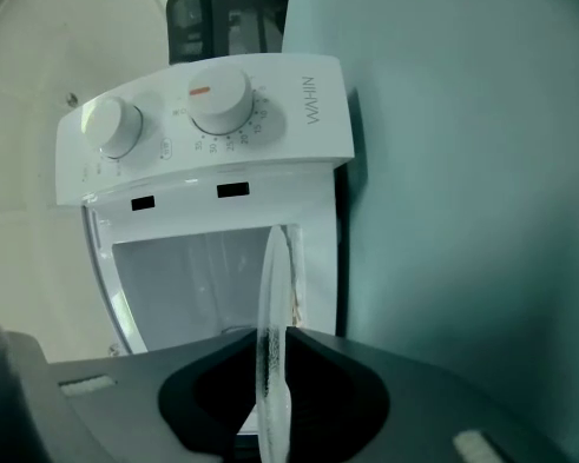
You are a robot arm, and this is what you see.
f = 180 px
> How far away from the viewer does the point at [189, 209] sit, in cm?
Roughly 12.3 centimeters
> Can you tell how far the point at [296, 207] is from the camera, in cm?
Roughly 13.2 centimeters
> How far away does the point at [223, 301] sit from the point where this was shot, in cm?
Roughly 38.5 centimeters
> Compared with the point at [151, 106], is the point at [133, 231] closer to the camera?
No
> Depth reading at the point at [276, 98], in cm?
Roughly 9.5 centimeters
